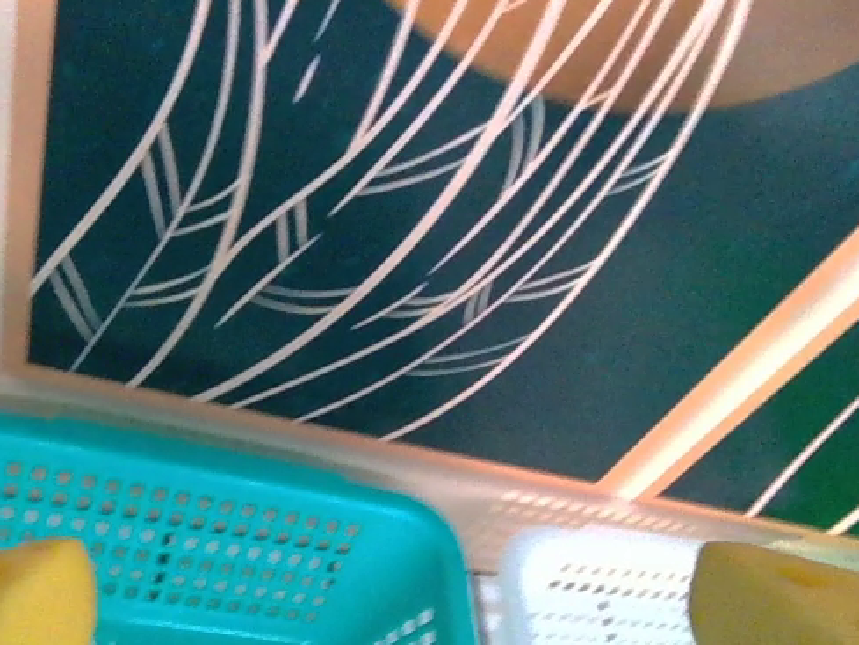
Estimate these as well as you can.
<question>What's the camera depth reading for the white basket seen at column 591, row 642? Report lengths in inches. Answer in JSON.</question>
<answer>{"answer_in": 17.0}</answer>
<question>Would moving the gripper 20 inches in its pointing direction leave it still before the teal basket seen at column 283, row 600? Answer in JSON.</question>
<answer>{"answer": false}</answer>
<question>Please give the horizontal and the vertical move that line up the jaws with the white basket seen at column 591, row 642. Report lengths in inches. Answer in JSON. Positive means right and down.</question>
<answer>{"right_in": 5.1, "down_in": 11.8}</answer>
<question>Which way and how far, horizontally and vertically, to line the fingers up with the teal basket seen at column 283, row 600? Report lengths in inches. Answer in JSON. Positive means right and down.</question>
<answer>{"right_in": -2.1, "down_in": 8.7}</answer>
